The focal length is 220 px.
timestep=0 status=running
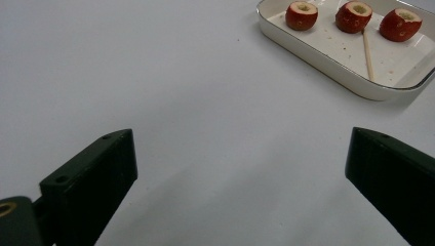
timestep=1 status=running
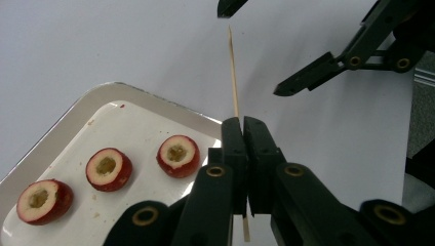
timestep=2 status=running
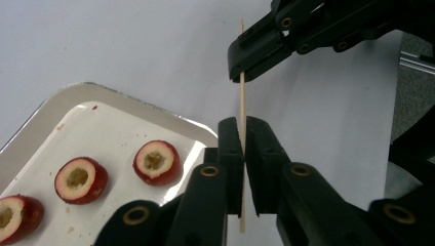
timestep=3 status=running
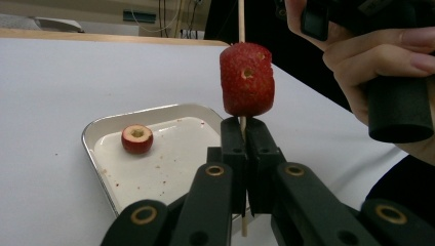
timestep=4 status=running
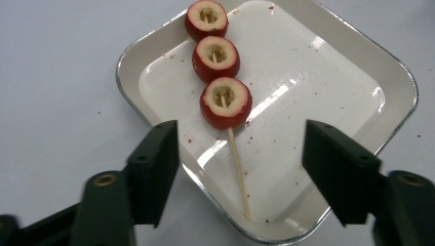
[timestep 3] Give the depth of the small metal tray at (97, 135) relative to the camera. 21.5 centimetres
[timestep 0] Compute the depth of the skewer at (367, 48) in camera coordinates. 20.4 centimetres
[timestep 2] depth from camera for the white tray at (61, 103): 17.8 centimetres
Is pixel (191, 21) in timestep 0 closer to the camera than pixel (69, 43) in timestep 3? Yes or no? Yes
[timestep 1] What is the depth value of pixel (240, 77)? 22.0 centimetres
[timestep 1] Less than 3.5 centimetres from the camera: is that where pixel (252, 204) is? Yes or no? No
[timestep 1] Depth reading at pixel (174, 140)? 16.3 centimetres
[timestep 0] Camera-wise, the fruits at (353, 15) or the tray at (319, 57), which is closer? The tray
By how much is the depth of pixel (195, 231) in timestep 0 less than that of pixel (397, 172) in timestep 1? 6.0 centimetres
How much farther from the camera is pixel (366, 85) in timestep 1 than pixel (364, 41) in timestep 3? 9.3 centimetres
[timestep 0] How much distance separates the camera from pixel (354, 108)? 16.4 centimetres
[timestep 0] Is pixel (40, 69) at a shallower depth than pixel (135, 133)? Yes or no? No
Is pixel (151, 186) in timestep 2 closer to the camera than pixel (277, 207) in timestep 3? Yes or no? No
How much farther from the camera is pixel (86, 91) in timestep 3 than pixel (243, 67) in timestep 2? 13.6 centimetres
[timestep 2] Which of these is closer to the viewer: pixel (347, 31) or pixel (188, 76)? Pixel (347, 31)
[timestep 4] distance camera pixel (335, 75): 15.9 centimetres
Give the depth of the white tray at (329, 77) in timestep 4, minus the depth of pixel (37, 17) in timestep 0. -5.7 centimetres
